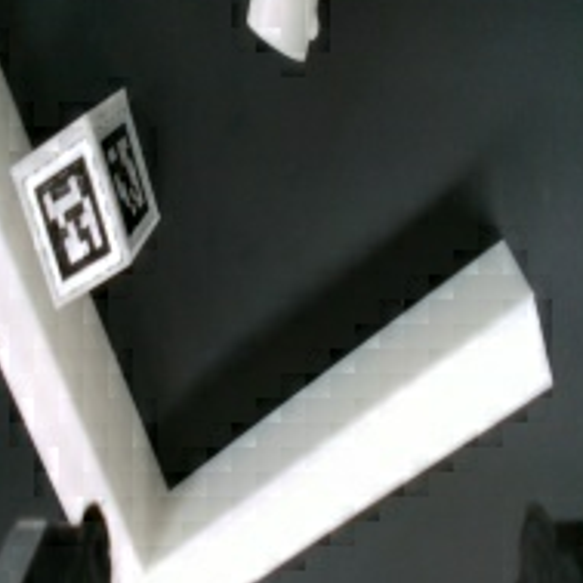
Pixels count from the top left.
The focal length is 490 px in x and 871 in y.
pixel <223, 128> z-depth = 7.2 inches
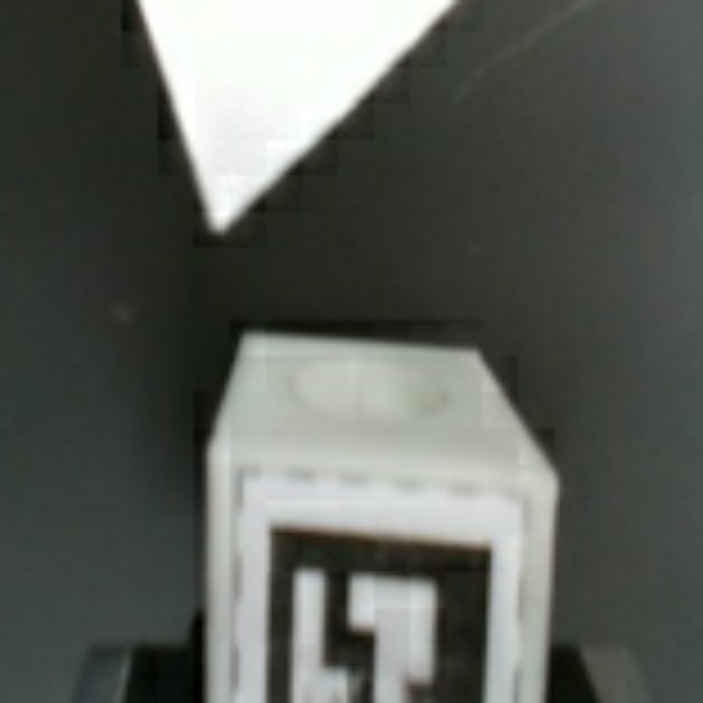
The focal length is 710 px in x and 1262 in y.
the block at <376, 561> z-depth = 2.5 inches
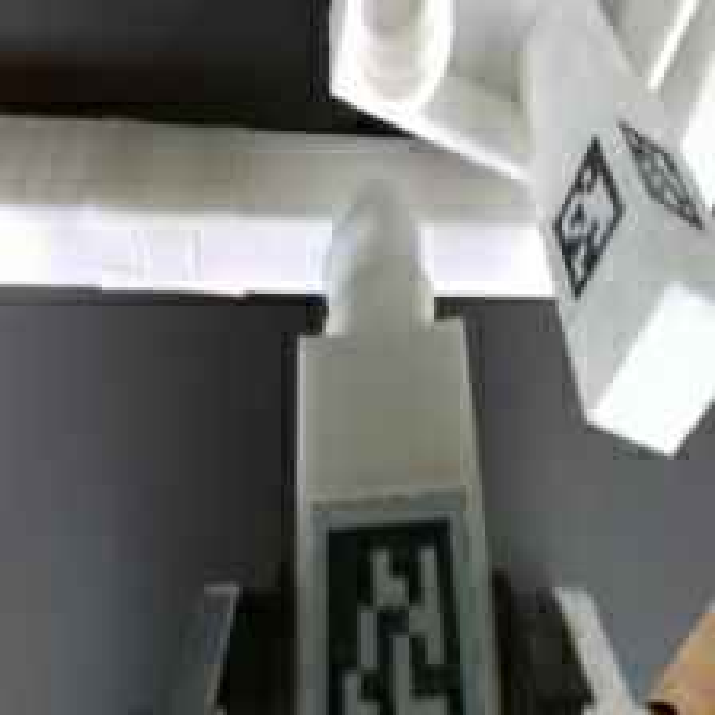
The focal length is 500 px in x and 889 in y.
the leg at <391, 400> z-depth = 3.3 inches
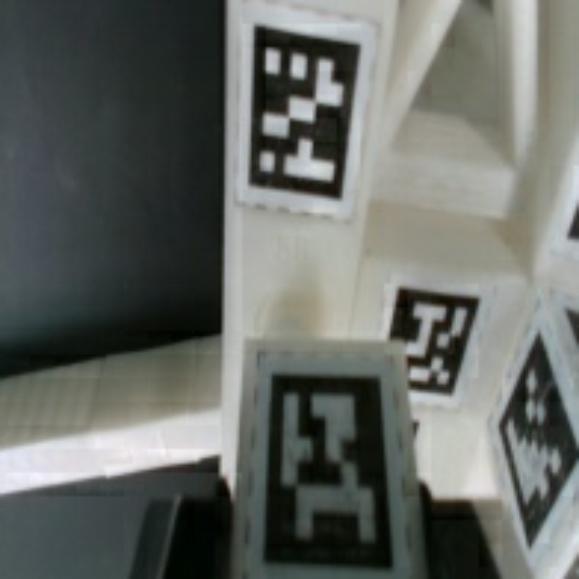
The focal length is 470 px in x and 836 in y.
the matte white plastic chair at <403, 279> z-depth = 4.2 inches
